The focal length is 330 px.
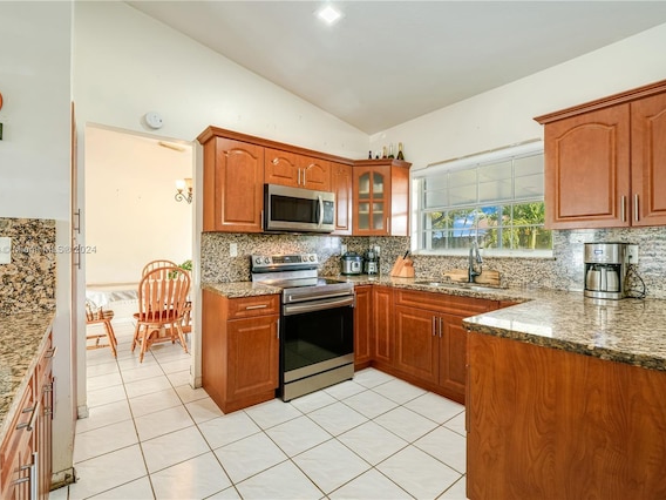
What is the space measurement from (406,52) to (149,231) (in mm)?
4585

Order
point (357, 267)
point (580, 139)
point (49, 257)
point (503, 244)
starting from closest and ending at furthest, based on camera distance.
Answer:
point (49, 257), point (580, 139), point (503, 244), point (357, 267)

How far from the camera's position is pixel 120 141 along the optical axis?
15.3ft

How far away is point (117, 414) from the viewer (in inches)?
89.7

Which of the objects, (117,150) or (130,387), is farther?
(117,150)

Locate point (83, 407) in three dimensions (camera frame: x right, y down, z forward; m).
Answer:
(-1.77, 1.12, 2.25)

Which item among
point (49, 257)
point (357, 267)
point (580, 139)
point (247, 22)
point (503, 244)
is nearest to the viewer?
point (49, 257)

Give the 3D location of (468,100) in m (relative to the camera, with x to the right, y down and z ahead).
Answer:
(1.25, -1.38, 3.07)

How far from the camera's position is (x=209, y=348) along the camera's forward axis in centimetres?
265

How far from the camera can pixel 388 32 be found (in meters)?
2.34

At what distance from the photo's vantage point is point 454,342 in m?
2.50

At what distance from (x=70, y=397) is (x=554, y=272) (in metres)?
3.19

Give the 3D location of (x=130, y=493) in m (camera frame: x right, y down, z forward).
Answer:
(-0.99, 1.19, 1.57)

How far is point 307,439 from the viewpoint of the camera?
2.05 m

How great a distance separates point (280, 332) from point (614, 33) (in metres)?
3.04

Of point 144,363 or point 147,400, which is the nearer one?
point 147,400

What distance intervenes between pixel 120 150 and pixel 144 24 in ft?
9.27

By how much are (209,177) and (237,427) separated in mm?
1898

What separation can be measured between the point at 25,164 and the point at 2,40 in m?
0.53

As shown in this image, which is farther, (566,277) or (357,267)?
(357,267)

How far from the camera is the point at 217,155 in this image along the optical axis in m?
2.56

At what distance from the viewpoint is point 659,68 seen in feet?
6.93

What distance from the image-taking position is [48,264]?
4.87 ft
